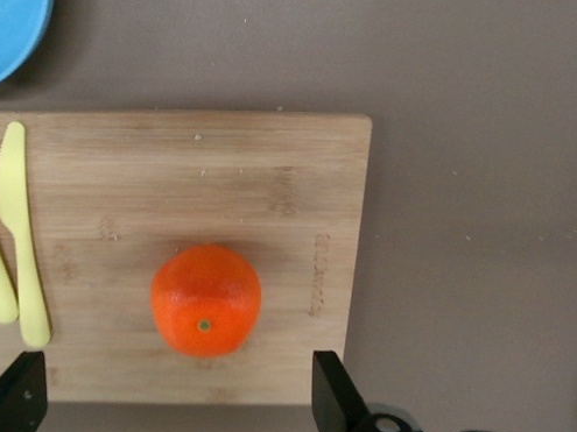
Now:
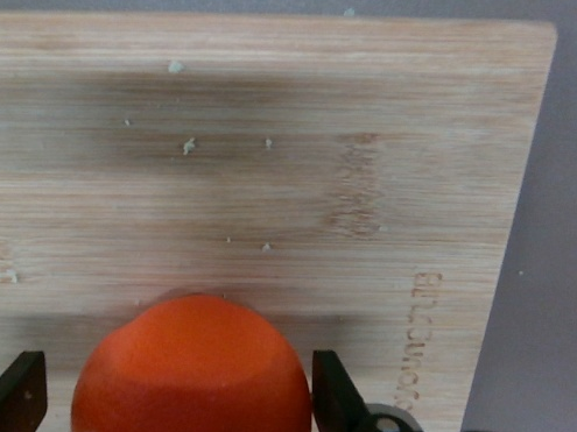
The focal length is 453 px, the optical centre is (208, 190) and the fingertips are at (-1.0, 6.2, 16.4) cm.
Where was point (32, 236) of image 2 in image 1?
[125, 216]
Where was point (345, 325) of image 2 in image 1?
[282, 262]
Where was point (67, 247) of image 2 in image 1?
[142, 221]
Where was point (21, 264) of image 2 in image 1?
[119, 230]
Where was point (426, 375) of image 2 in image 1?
[326, 289]
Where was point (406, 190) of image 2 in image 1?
[308, 193]
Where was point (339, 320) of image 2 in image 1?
[279, 259]
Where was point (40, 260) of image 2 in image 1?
[129, 228]
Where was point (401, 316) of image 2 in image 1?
[310, 257]
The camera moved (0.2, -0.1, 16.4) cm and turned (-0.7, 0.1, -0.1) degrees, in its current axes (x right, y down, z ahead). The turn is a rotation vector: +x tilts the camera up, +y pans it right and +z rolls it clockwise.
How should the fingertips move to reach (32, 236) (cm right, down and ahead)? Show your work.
Same point in image 1: (125, 216)
Lens distortion: small
Without the rotation = (125, 216) rotated by (0.7, -0.1, 0.1) degrees = (124, 210)
Disparity in x = 124 - 32 = 92 px
Pixels from centre = 124 - 208 = -84 px
Depth = (focal length · move right - pixels from centre · move ahead) / disparity = (453 · 0.2 - (-84) · 16.4) / 92 = (90.6 - (-1377.6)) / 92 = 1468.2 / 92 = 16.0 cm
Right of the camera = (x - centre x) · depth / focal length = (32 - 208) · 16.0 / 453 = -6.2 cm
Down from the camera = (y - centre y) · depth / focal length = (236 - 190) · 16.0 / 453 = 1.6 cm
From the fingertips = (right, down, depth) - fingertips = (-6.2, 1.6, 16.0) - (-1.0, 6.2, 16.4) = (-5.2, -4.6, -0.4) cm
Would the fingertips close on that exact spot? no
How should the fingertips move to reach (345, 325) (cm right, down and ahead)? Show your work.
Same point in image 1: (282, 262)
Lens distortion: small
Without the rotation = (282, 262) rotated by (0.7, -0.1, 0.1) degrees = (281, 256)
Disparity in y = 256 - 325 = -69 px
Pixels from centre = 256 - 190 = 66 px
Depth = (focal length · move down - pixels from centre · move ahead) / disparity = (453 · (-0.1) - 66 · 16.4) / (-69) = (-45.3 - 1082.4) / (-69) = -1127.7 / (-69) = 16.3 cm
Right of the camera = (x - centre x) · depth / focal length = (345 - 208) · 16.3 / 453 = 4.9 cm
Down from the camera = (y - centre y) · depth / focal length = (325 - 190) · 16.3 / 453 = 4.9 cm
From the fingertips = (right, down, depth) - fingertips = (4.9, 4.9, 16.3) - (-1.0, 6.2, 16.4) = (5.9, -1.3, -0.1) cm
Would the fingertips close on that exact spot? no
